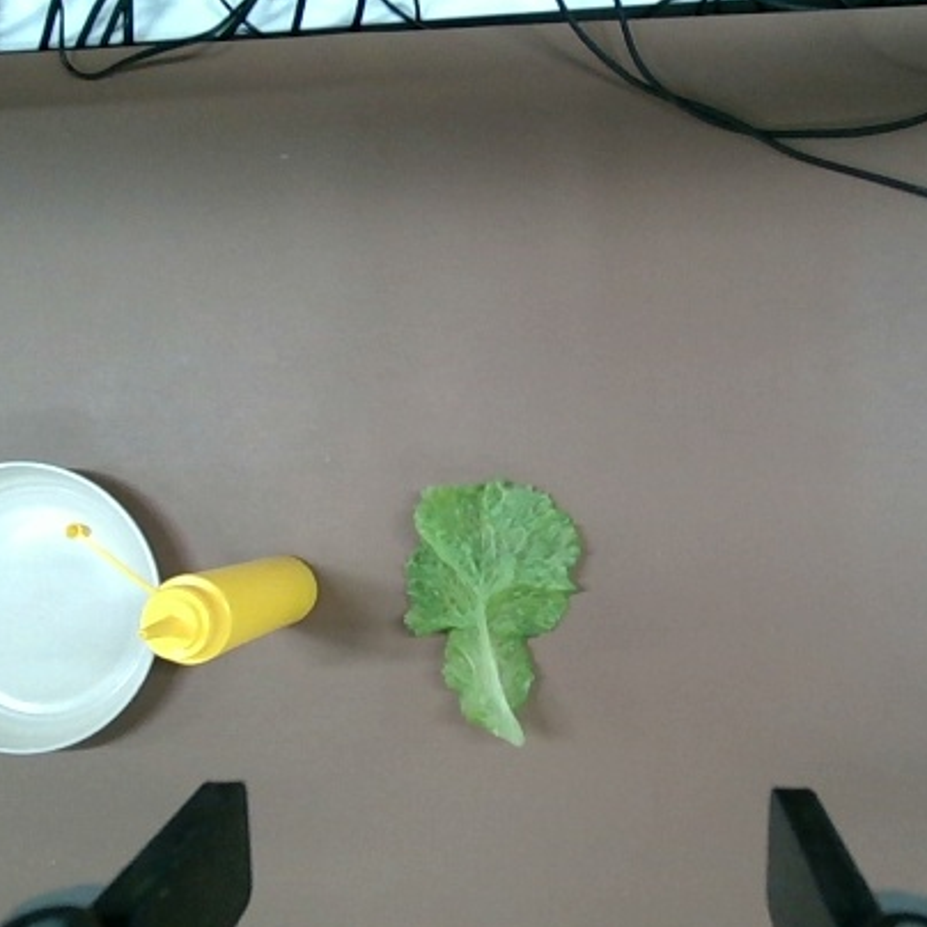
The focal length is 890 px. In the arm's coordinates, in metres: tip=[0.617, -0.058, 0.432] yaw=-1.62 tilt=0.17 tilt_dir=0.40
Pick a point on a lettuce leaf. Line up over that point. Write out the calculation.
Lettuce leaf: pixel (489, 572)
Where the gripper would land: (603, 600)
Gap right in the image ~ -0.072 m
Gap up in the image ~ 0.020 m
Image right, in the arm's axes = (cos(yaw), sin(yaw)) = (cos(-1.62), sin(-1.62)) = (-0.049, -0.999)
Image up, in the arm's axes = (-sin(yaw), cos(yaw)) = (0.999, -0.049)
Move = gap right * image right + gap up * image up = -0.072 * (-0.049, -0.999) + 0.020 * (0.999, -0.049) = (0.024, 0.071) m
Target = tip + move = (0.617, -0.058) + (0.024, 0.071) = (0.641, 0.013) m
Length of the move = sqrt(0.024**2 + 0.071**2) = 0.075 m
Lined up before the move (within 0.02 m)? 0.075 >= 0.02, so no
